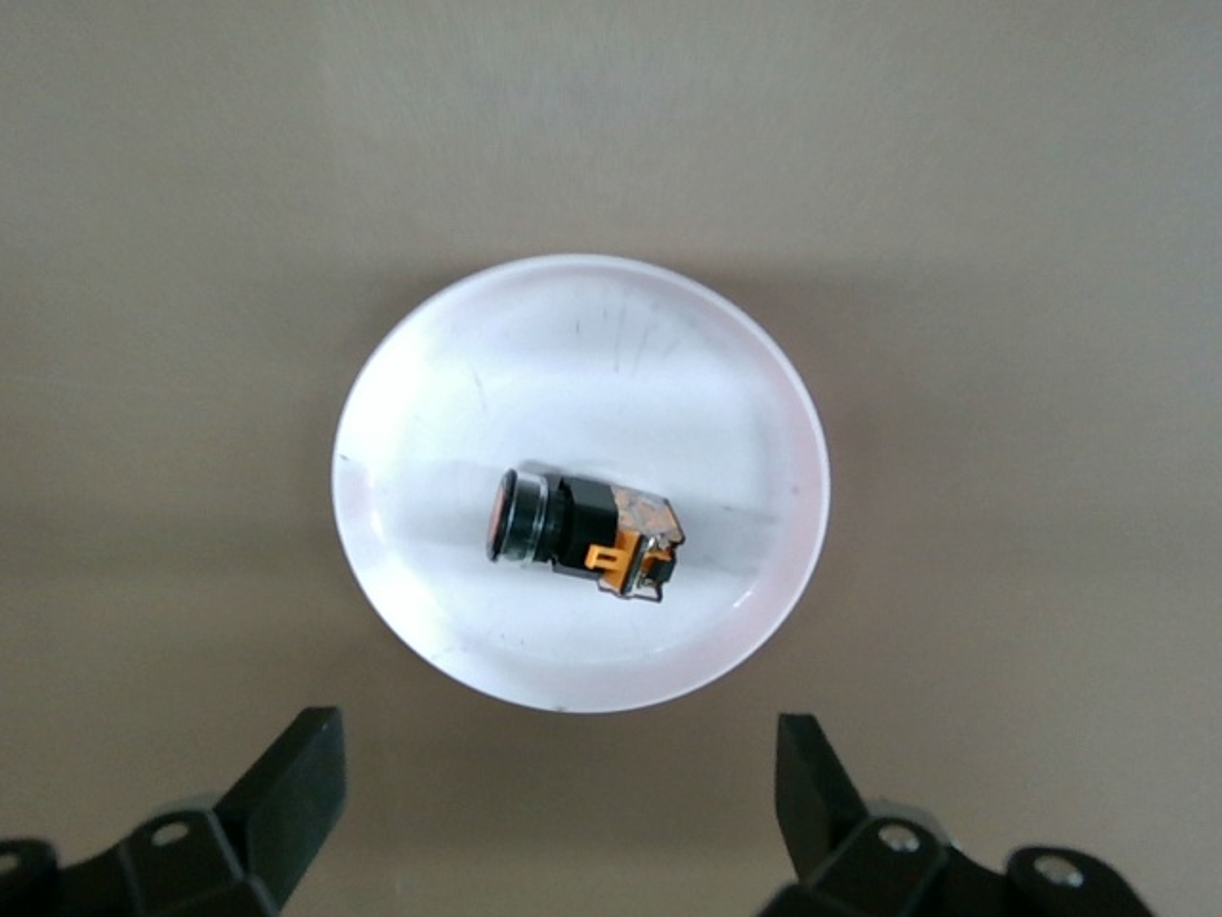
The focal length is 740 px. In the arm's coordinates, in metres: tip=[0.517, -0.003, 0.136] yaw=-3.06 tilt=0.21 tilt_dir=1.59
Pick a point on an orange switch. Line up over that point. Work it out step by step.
Orange switch: pixel (579, 528)
Going straight down, the gripper lands at: (585, 538)
Gap right in the image ~ -0.003 m
Gap up in the image ~ 0.004 m
Image right, in the arm's axes = (cos(yaw), sin(yaw)) = (cos(-3.06), sin(-3.06)) = (-0.997, -0.082)
Image up, in the arm's axes = (-sin(yaw), cos(yaw)) = (0.082, -0.997)
Move = gap right * image right + gap up * image up = -0.003 * (-0.997, -0.082) + 0.004 * (0.082, -0.997) = (0.003, -0.004) m
New position = tip + move = (0.517, -0.003) + (0.003, -0.004) = (0.520, -0.007) m
Length of the move = sqrt(0.003**2 + (-0.004)**2) = 0.005 m
Lined up already (within 0.02 m)? 0.005 < 0.02, so yes
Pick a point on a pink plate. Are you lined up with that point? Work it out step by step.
Pink plate: pixel (745, 402)
Going straight down, the gripper lands at: (585, 538)
Gap right in the image ~ 0.060 m
Gap up in the image ~ 0.041 m
Image right, in the arm's axes = (cos(yaw), sin(yaw)) = (cos(-3.06), sin(-3.06)) = (-0.997, -0.082)
Image up, in the arm's axes = (-sin(yaw), cos(yaw)) = (0.082, -0.997)
Move = gap right * image right + gap up * image up = 0.060 * (-0.997, -0.082) + 0.041 * (0.082, -0.997) = (-0.056, -0.046) m
New position = tip + move = (0.517, -0.003) + (-0.056, -0.046) = (0.461, -0.049) m
Length of the move = sqrt((-0.056)**2 + (-0.046)**2) = 0.072 m
Lined up (within 0.02 m)? 0.072 >= 0.02, so no
